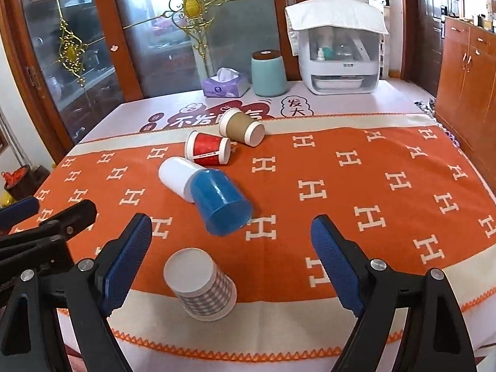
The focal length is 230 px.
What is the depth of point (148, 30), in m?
0.782
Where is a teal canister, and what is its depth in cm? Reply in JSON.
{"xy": [268, 73], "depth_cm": 67.4}
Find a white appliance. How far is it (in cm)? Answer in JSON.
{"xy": [338, 53], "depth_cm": 59.7}
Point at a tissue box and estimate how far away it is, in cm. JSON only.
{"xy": [225, 84], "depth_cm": 74.5}
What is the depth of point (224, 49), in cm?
82.9
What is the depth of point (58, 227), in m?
0.103
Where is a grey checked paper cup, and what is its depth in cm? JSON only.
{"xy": [201, 287], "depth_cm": 19.8}
